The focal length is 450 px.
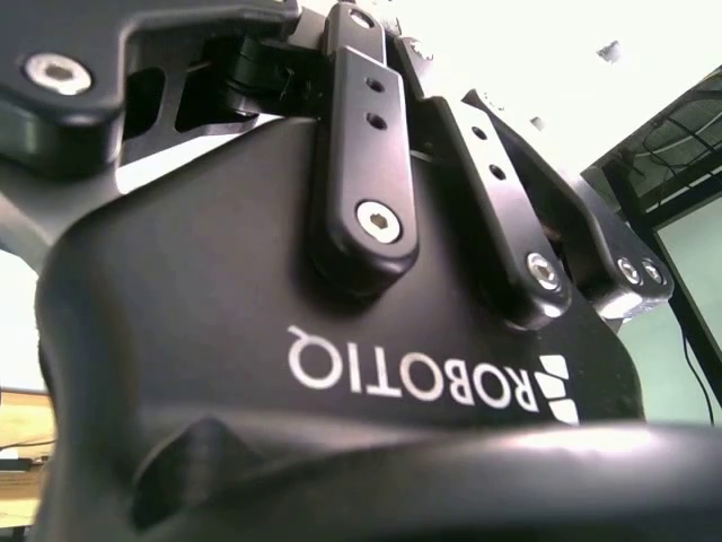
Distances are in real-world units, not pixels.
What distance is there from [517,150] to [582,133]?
85 mm

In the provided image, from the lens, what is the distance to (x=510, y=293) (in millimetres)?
83

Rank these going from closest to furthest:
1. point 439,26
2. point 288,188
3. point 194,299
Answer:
1. point 194,299
2. point 288,188
3. point 439,26

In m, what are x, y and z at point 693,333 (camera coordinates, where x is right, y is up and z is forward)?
(0.861, -0.165, 1.135)

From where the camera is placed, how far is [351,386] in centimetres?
6.3

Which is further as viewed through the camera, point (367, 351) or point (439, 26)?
point (439, 26)

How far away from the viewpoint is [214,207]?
2.80 inches

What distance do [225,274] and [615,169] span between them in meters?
1.464

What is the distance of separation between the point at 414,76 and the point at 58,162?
0.094 m

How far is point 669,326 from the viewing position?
1259mm

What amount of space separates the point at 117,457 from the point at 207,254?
2.8 centimetres

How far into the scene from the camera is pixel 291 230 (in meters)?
0.075

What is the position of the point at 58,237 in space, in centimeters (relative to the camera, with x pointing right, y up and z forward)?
(-4.4, 0.5, 6.4)

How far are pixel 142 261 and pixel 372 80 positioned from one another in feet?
0.237

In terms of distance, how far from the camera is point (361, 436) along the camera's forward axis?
0.196 feet

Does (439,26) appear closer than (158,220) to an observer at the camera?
No

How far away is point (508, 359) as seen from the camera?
80 mm

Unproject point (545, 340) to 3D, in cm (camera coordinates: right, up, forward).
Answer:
(3.7, -1.4, 8.8)

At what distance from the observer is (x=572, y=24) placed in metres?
0.157

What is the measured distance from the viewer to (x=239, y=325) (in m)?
0.061

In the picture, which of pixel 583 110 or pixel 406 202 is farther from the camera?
pixel 583 110

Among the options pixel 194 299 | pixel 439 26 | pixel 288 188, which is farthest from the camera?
pixel 439 26

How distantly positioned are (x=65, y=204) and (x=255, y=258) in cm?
3.1
